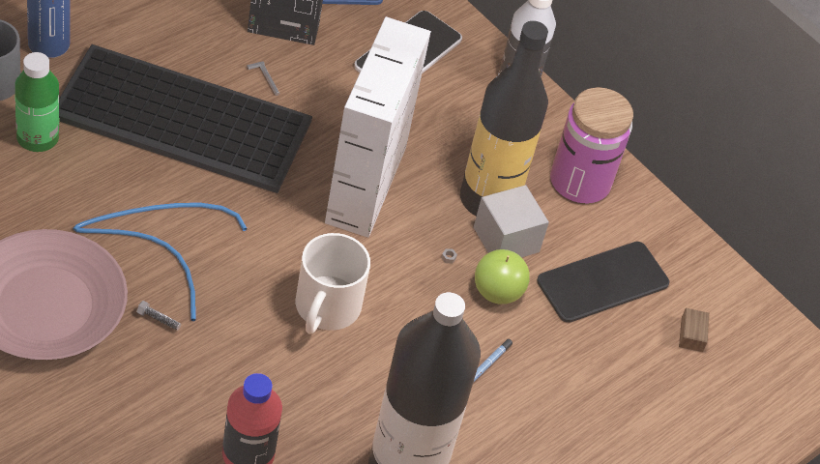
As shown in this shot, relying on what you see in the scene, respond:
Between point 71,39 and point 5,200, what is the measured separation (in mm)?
280

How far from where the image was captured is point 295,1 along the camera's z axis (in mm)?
2473

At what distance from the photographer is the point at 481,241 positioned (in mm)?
2365

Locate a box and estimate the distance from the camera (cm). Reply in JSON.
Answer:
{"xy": [376, 126], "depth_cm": 218.9}

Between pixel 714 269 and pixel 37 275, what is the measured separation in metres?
0.829

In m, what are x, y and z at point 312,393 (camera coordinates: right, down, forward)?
(-0.111, 0.185, 2.191)

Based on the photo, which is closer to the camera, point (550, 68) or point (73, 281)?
point (73, 281)

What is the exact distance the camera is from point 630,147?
2.816 metres

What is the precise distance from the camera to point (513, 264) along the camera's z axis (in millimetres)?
2273

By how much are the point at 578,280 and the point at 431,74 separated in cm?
37.3

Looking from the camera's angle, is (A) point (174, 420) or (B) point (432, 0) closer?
(A) point (174, 420)

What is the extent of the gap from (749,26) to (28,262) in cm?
97.5

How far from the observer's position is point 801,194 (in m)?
2.570

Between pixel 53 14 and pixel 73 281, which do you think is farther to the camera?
pixel 53 14

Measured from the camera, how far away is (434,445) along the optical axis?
2.033 metres

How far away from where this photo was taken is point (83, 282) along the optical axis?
2237 mm

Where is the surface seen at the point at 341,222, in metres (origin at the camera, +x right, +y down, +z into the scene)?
(-0.083, -0.011, 2.336)

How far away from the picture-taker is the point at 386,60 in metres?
2.235
